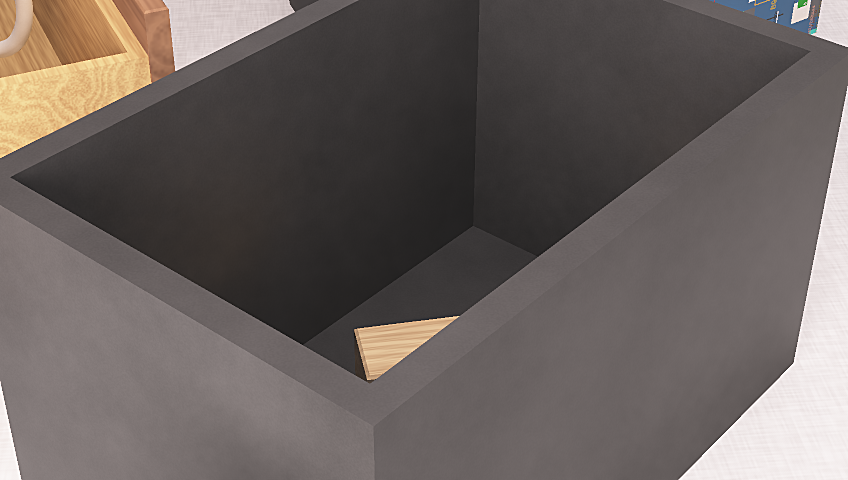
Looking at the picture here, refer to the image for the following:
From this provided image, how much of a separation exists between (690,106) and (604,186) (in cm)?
7.3

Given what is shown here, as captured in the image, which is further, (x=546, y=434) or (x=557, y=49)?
(x=557, y=49)

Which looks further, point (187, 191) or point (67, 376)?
point (187, 191)

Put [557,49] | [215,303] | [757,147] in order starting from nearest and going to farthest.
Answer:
[215,303] < [757,147] < [557,49]

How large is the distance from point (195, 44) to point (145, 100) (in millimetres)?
405

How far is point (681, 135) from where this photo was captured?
0.677 m

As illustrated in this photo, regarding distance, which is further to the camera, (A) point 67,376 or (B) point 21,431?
(B) point 21,431

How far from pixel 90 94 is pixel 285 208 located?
12.3 centimetres

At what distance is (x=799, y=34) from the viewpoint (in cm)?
62.4

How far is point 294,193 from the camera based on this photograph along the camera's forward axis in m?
0.666

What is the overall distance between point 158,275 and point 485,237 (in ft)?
1.080

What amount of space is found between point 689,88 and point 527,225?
14.1cm

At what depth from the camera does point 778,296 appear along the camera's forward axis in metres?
0.657

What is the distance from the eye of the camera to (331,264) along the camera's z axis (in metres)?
0.710

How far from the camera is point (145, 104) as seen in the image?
574mm

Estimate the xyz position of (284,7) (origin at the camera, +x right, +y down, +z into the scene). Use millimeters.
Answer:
(-96, -160, 1017)

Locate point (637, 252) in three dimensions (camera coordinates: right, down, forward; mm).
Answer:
(75, 4, 522)

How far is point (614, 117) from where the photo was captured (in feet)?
2.291

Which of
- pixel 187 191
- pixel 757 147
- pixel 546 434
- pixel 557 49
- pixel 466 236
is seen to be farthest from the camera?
pixel 466 236

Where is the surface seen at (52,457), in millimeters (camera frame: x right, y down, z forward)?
(-147, 86, 586)

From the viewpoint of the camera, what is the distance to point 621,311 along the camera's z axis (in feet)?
1.741

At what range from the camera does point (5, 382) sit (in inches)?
22.95

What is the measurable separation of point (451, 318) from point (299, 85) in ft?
0.420
